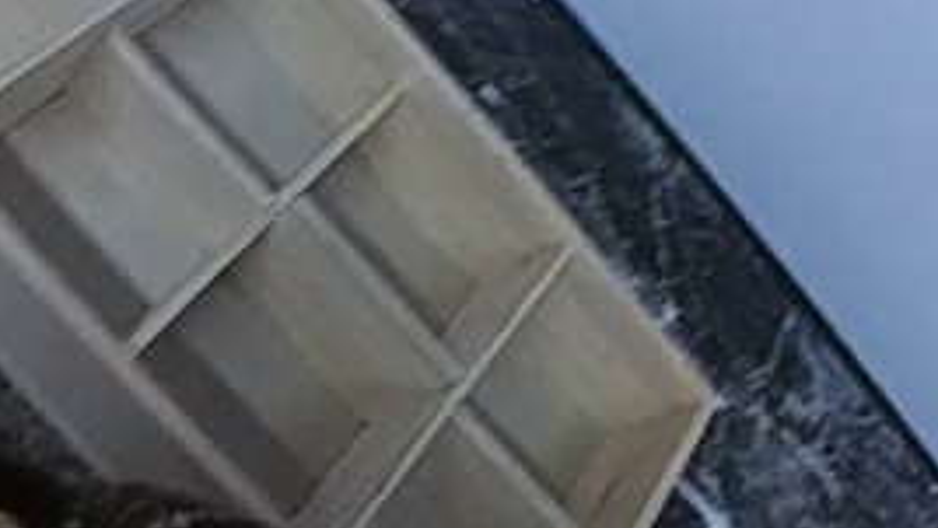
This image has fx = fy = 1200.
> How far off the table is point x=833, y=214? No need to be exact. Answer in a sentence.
It's 2 cm up.
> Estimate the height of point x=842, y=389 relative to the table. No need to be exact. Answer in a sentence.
Its height is 0 cm.
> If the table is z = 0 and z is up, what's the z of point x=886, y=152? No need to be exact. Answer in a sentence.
Its height is 6 cm.
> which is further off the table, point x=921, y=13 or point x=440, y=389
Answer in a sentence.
It's point x=921, y=13.
